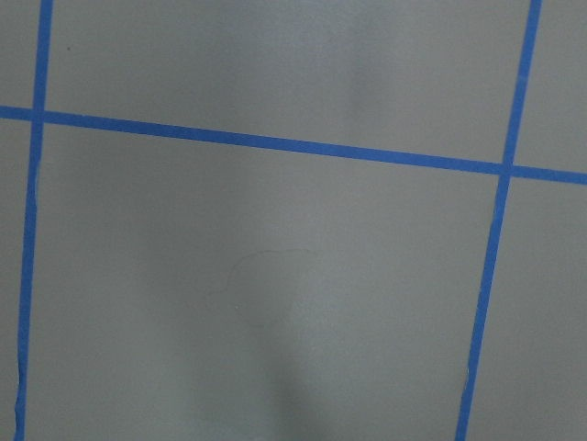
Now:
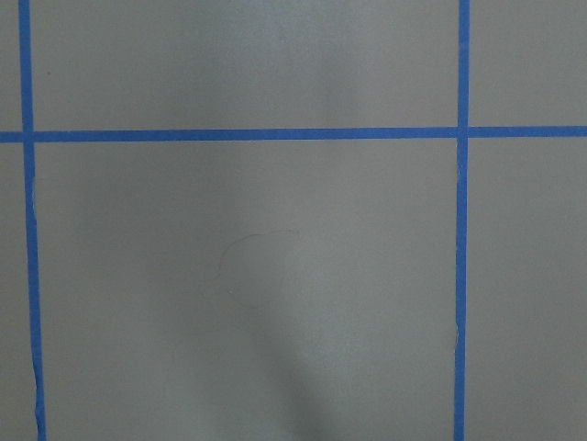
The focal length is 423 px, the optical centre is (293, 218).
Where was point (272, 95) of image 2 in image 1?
[308, 103]
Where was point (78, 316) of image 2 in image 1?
[72, 313]
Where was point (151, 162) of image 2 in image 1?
[168, 160]
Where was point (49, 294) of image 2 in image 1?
[44, 287]
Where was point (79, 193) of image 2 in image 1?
[86, 183]
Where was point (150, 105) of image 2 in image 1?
[174, 98]
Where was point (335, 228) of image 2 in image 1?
[355, 254]
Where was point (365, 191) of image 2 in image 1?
[393, 219]
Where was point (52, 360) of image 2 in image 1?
[40, 356]
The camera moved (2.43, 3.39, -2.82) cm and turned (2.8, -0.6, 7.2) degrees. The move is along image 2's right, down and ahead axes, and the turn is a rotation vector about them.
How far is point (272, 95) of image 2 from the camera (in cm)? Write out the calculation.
In image 1: (308, 103)
Lens distortion: small
Without the rotation = (308, 103) rotated by (-2.8, 0.6, -7.2) degrees = (299, 124)
Parallax in y = 124 − 95 = 29 px
Pixels from centre = 124 − 218 = -94 px
Depth = (focal length × move down − pixels from centre × move ahead) / parallax = (423 × 3.39 − (-94) × (-2.82)) / 29 = (1433.97 − 265.08) / 29 = 1168.89 / 29 = 40.3 cm
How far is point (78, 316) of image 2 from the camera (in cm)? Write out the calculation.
In image 1: (72, 313)
Lens distortion: small
Without the rotation = (72, 313) rotated by (-2.8, 0.6, -7.2) degrees = (90, 361)
Parallax in y = 361 − 316 = 45 px
Pixels from centre = 361 − 218 = 143 px
Depth = (focal length × move down − pixels from centre × move ahead) / parallax = (423 × 3.39 − 143 × (-2.82)) / 45 = (1433.97 − (-403.26)) / 45 = 1837.23 / 45 = 40.8 cm
